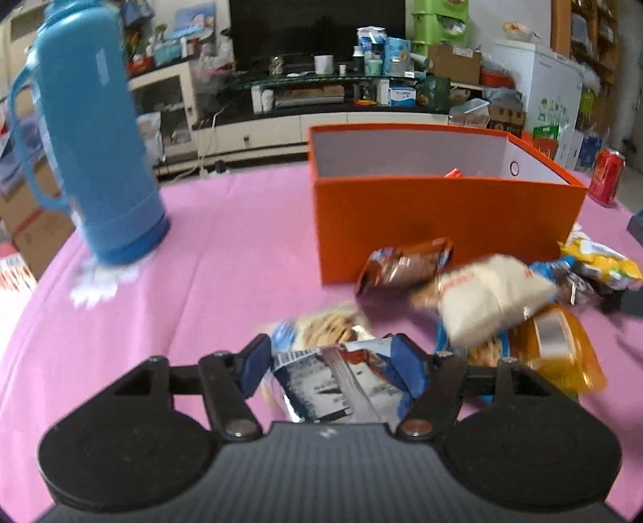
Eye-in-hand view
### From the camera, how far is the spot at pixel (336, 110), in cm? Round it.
About 137 cm.

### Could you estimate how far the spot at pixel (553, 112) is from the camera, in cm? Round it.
The spot at pixel (553, 112) sits about 135 cm away.

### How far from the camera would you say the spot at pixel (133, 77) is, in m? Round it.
1.29 m or so.

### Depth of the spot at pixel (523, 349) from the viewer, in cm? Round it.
18 cm or so.

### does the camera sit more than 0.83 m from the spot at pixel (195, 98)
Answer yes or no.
Yes.

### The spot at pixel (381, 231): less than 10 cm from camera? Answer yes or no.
No.

